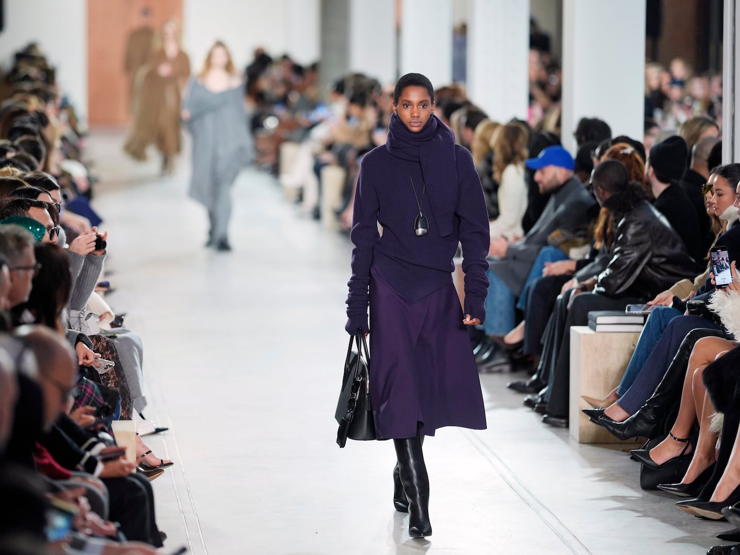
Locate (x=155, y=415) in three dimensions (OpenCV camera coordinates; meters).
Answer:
(-0.88, 0.57, 9.95)

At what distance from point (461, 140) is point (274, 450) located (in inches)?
265

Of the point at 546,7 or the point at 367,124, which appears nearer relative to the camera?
the point at 367,124

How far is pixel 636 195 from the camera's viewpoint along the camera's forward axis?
9669mm

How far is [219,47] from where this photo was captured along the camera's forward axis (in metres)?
19.1

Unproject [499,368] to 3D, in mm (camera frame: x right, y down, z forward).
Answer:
(625, 437, 11729)

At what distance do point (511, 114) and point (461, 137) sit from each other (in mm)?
2961

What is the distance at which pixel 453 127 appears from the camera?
15.8 metres

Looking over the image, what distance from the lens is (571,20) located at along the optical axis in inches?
528

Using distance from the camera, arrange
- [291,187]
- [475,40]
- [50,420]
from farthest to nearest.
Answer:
[291,187]
[475,40]
[50,420]

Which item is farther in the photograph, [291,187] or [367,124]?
[291,187]

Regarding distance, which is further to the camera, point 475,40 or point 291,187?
point 291,187

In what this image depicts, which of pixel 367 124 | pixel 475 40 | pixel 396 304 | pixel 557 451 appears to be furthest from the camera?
pixel 367 124

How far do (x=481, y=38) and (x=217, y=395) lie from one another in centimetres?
818

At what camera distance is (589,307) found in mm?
9668

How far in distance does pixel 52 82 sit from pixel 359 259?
19621 mm

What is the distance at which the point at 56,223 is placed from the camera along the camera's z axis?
25.5ft

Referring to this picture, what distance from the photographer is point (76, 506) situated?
15.3ft

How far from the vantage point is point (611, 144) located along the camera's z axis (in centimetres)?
1092

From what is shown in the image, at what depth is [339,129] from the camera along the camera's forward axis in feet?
77.5

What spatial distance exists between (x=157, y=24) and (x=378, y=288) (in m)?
40.9

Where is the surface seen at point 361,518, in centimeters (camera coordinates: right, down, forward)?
(-3, 74, 747)

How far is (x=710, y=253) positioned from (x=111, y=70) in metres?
40.1
